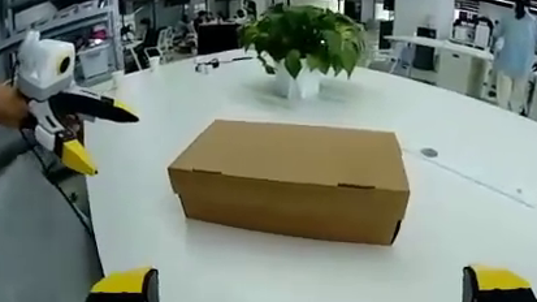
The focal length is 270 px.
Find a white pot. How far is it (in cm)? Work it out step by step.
Location: (303, 87)
Opposite edges: (276, 80), (319, 80)
Span in pixels = 319 - 276 = 43 px
Actual span ≈ 13.3 cm
Distance = focal length * actual span / span in pixels = 270 * 13.3 / 43 = 83.5 cm
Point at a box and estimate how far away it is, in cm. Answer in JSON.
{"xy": [321, 182], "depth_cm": 29.4}
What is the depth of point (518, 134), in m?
0.640
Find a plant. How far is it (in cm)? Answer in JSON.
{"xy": [324, 38], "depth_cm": 67.9}
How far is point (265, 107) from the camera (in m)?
0.768
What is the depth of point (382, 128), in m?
0.647
